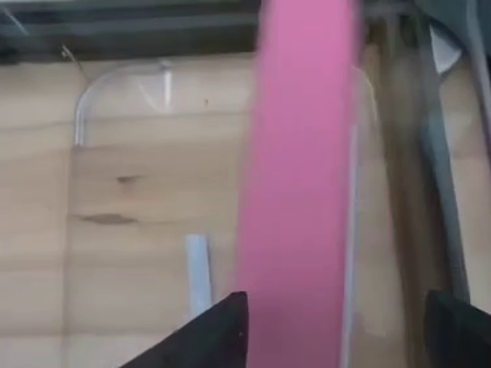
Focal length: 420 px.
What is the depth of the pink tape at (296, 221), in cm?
12.1
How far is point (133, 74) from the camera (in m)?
0.207
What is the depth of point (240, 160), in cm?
19.8
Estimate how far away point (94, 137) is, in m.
0.201
